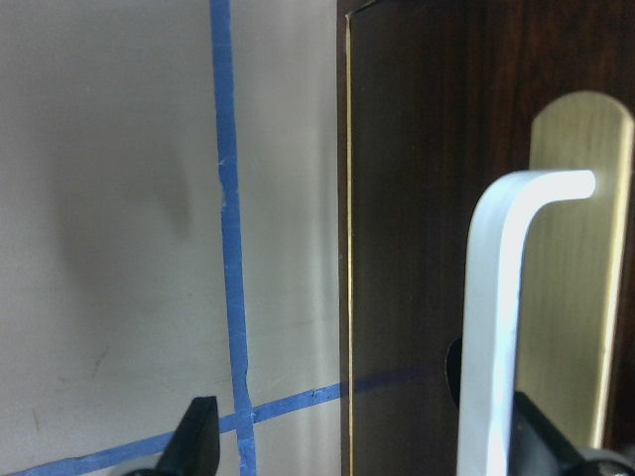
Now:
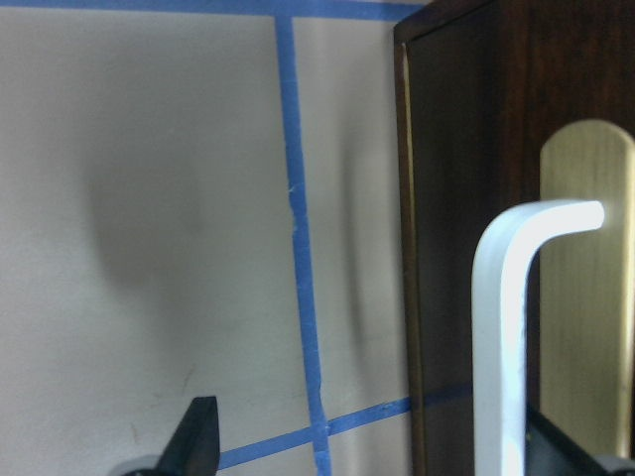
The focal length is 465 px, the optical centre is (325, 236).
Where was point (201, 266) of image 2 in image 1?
[118, 239]
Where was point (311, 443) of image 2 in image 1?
[234, 431]
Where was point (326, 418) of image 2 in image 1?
[252, 405]
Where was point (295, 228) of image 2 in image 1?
[224, 204]
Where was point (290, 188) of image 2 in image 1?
[220, 161]
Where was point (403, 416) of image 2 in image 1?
[332, 402]
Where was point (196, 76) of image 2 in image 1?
[118, 30]
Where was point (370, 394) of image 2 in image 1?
[299, 380]
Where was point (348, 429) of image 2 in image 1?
[275, 417]
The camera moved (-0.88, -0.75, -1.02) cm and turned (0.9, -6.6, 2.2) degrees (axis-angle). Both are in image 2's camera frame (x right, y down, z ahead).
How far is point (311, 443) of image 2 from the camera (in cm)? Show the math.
Match in image 1: (234, 431)
Lens distortion: small
With the camera's turn undone = (234, 431) rotated by (-0.9, 6.6, -2.2) degrees = (296, 439)
Disparity in x = 296 − 311 = -15 px
Pixels from centre = 296 − 325 = -29 px
Depth = (focal length × move right − pixels from centre × move ahead) ÷ disparity = (465 × (-0.88) − (-29) × (-1.02)) ÷ (-15) = (-409.2 − 29.58) ÷ (-15) = -438.78 ÷ (-15) = 29.3 cm
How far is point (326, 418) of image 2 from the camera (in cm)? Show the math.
Match in image 1: (252, 405)
Lens distortion: small
With the camera's turn undone = (252, 405) rotated by (-0.9, 6.6, -2.2) degrees = (312, 413)
Disparity in x = 312 − 326 = -14 px
Pixels from centre = 312 − 325 = -13 px
Depth = (focal length × move right − pixels from centre × move ahead) ÷ disparity = (465 × (-0.88) − (-13) × (-1.02)) ÷ (-14) = (-409.2 − 13.26) ÷ (-14) = -422.46 ÷ (-14) = 30.2 cm
